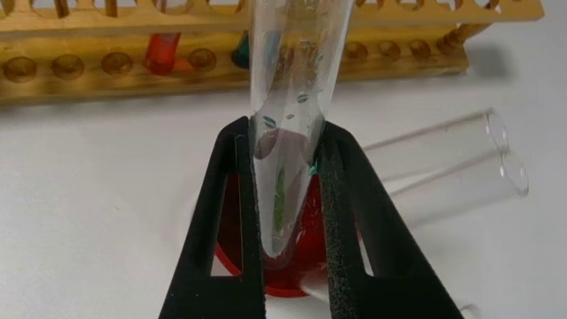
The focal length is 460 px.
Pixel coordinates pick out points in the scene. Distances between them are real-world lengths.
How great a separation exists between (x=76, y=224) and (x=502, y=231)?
1.022 ft

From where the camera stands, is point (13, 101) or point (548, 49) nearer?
point (13, 101)

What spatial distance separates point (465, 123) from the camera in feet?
1.28

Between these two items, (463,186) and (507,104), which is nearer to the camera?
(463,186)

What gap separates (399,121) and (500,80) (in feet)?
0.39

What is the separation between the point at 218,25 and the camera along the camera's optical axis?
247 mm

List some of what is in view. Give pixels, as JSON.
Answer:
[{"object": "red cup", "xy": [285, 268]}]

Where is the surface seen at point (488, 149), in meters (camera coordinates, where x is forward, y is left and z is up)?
(0.389, -0.167, 0.008)

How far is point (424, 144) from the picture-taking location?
1.219 feet

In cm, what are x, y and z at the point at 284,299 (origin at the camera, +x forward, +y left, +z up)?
(30.1, 0.0, -9.1)

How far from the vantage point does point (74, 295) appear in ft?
0.86

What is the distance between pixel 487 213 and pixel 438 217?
45 mm

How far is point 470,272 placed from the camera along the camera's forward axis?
348mm

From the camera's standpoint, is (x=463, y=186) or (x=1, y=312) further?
(x=463, y=186)

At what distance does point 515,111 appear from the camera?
1.350 feet

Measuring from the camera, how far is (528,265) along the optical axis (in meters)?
0.37

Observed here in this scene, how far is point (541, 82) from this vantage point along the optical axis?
1.418 ft

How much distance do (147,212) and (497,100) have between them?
0.31 meters
